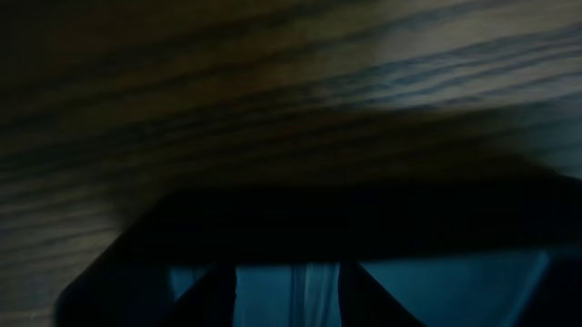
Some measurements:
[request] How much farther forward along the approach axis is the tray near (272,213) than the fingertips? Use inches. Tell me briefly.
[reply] 0.3 inches in the pointing direction.
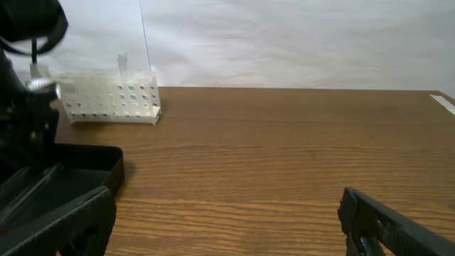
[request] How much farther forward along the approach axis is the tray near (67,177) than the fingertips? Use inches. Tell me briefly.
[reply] 6.3 inches in the pointing direction.
